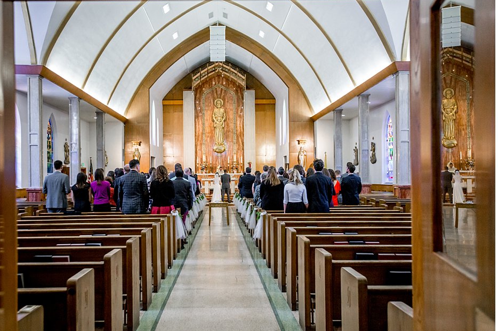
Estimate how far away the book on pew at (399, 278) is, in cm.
286.3
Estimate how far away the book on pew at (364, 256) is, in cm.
332.4
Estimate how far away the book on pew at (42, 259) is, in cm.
335.7
